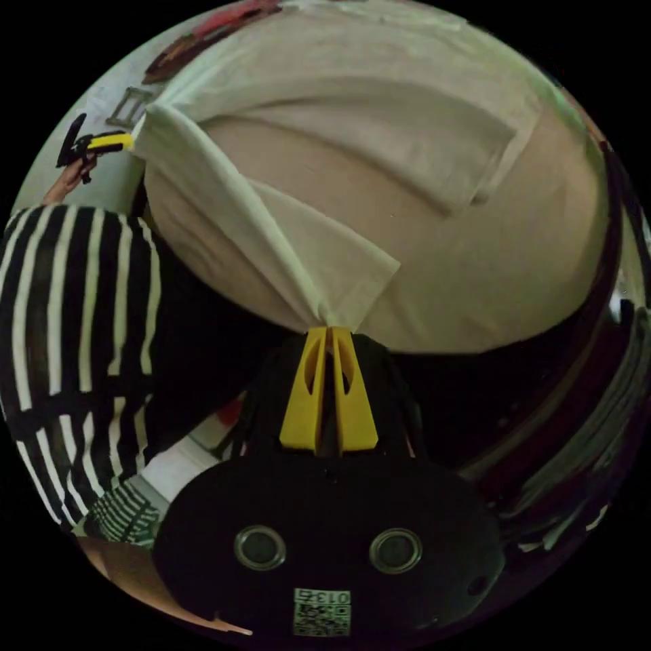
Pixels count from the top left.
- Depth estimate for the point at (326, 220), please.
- 0.144 m
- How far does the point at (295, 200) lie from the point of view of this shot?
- 0.143 m
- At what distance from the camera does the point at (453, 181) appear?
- 0.110 m
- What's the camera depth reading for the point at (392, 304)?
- 0.159 m
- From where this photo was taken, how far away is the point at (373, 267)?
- 0.150 m
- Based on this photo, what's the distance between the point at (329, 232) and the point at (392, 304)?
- 0.082 m
